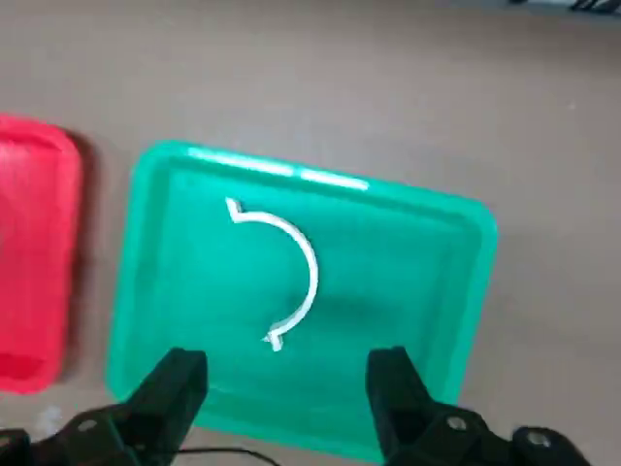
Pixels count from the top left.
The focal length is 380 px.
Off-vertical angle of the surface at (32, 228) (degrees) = 89 degrees
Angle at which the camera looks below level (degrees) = 83 degrees
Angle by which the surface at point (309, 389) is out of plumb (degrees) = 90 degrees
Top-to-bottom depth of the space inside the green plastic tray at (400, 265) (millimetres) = 25 millimeters
